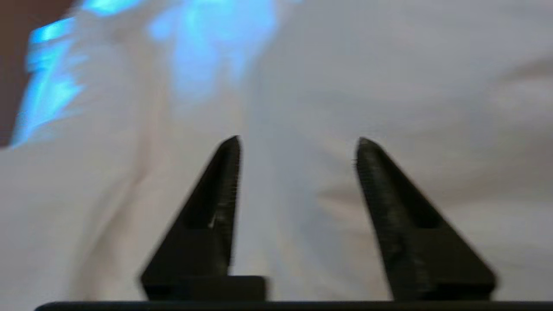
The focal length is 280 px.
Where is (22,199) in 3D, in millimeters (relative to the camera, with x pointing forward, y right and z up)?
(424, -390, -65)

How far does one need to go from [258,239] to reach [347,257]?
3.76 inches

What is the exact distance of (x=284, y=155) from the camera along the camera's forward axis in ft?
0.970

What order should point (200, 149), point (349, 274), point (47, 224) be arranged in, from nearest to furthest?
point (349, 274), point (200, 149), point (47, 224)

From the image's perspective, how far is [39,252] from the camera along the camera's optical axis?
424 millimetres

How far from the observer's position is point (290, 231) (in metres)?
0.274

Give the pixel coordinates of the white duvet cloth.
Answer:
[328, 78]

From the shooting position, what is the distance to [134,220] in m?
0.417

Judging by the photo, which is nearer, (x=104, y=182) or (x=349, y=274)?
(x=349, y=274)

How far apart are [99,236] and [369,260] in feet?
1.411

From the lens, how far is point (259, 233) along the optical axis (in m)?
0.288

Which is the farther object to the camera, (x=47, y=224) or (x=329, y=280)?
(x=47, y=224)

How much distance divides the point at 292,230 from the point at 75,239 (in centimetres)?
38.2

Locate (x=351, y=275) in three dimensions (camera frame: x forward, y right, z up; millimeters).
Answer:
(230, 60, -97)

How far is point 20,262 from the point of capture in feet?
1.358

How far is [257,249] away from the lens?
28.5 cm

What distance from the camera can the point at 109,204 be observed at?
461 mm

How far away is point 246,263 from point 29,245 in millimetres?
367
